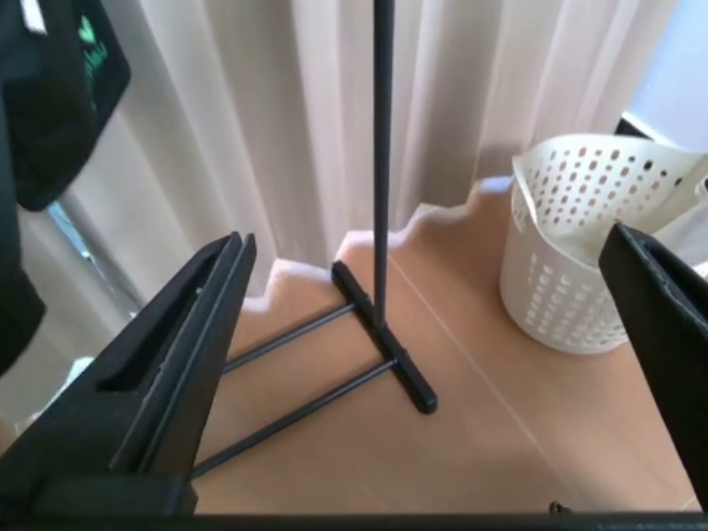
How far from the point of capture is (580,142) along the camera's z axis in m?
0.97

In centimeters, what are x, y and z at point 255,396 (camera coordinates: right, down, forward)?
(-19.6, 26.4, 99.2)

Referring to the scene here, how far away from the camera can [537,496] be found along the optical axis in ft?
2.79

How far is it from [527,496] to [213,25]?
0.94 m

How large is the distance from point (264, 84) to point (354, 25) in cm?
18.1

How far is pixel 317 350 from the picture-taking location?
1.05 meters

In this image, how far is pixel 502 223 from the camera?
124.6 cm

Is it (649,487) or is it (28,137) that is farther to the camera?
(649,487)

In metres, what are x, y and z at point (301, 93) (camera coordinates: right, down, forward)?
(-0.082, -0.275, 0.779)

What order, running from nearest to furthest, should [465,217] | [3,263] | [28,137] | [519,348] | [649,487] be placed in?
[3,263] → [28,137] → [649,487] → [519,348] → [465,217]

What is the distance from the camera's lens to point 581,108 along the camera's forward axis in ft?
4.12

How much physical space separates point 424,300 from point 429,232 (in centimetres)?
21.1

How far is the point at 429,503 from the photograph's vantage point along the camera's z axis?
85.2cm

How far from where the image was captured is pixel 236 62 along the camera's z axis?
0.76 metres

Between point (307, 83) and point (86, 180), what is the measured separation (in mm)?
351

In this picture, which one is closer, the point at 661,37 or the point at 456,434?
the point at 456,434

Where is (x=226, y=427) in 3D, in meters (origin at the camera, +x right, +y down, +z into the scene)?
(-0.246, 0.314, 0.957)

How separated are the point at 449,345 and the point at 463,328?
57 millimetres

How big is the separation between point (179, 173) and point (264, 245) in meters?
0.30

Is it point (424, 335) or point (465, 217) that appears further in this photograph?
point (465, 217)

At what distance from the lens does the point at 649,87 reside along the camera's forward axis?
1.25 m

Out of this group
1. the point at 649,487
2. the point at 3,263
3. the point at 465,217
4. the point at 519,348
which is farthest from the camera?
the point at 465,217

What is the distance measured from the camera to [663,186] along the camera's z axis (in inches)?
37.73
